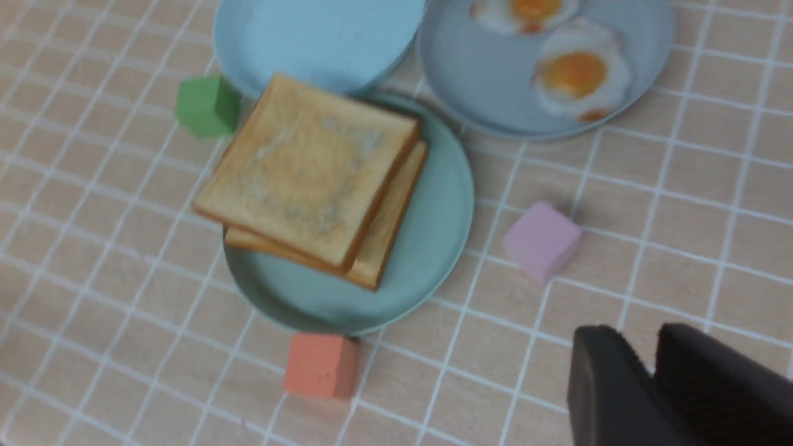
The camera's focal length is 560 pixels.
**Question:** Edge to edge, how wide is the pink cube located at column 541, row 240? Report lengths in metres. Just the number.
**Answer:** 0.041

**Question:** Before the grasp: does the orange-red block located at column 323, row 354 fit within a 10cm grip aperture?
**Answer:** yes

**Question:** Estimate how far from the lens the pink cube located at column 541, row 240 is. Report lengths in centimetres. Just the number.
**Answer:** 34.9

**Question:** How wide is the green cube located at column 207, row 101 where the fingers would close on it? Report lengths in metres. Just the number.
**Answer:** 0.051

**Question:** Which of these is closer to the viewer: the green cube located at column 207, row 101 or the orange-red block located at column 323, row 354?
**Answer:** orange-red block

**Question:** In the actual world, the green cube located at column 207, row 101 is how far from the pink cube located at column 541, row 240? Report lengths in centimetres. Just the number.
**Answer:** 28.0

